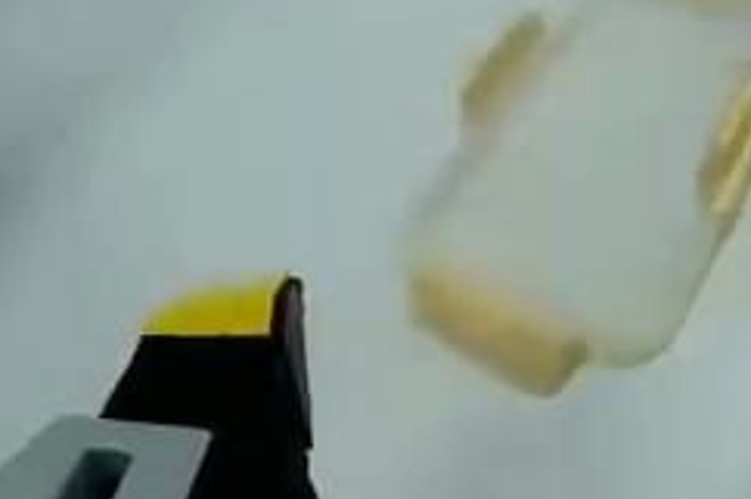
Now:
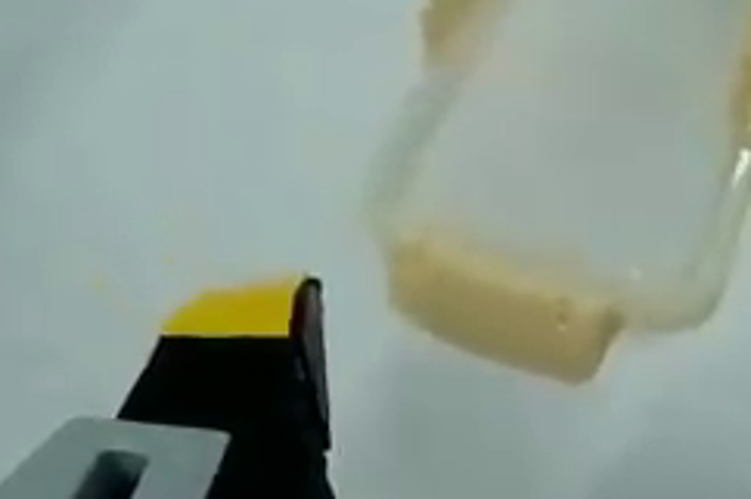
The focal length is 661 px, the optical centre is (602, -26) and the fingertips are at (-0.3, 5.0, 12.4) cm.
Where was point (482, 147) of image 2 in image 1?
[498, 205]
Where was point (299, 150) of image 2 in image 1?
[348, 193]
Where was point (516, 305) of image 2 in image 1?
[506, 332]
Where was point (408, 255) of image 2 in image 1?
[425, 287]
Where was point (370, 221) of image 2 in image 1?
[399, 258]
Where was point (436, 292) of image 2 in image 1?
[445, 318]
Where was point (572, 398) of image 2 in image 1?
[540, 411]
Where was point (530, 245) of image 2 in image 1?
[526, 287]
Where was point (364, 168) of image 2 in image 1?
[400, 214]
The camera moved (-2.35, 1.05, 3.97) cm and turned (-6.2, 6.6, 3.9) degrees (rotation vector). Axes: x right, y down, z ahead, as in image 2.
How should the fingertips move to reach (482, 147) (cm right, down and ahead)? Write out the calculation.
Match in image 1: (498, 205)
Lens distortion: small
Without the rotation = (498, 205) rotated by (6.2, -6.6, -3.9) degrees = (436, 141)
Shift in x = 436 − 482 = -46 px
Pixels from centre = 436 − 602 = -166 px
Depth = (focal length × move right − pixels from centre × move ahead) ÷ shift = (661 × (-2.35) − (-166) × 3.97) ÷ (-46) = (-1553.35 − (-659.02)) ÷ (-46) = -894.33 ÷ (-46) = 19.4 cm
Right of the camera ≈ -3.6 cm
Down from the camera ≈ 5.3 cm
Offset = (right, down, depth) − fingertips = (-3.6, 5.3, 19.4) − (-0.3, 5.0, 12.4) = (-3.3, 0.3, 7.0) cm
Is that point where the fingertips would close? no
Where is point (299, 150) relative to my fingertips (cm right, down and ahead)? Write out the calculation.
Match in image 1: (348, 193)
Lens distortion: too large to triangulate
Depth ≈ 20.2 cm
Right of the camera ≈ -10.3 cm
Down from the camera ≈ 6.0 cm
Offset = (right, down, depth) − fingertips = (-10.3, 6.0, 20.2) − (-0.3, 5.0, 12.4) = (-10.0, 1.0, 7.8) cm
Is that point where the fingertips would close? no
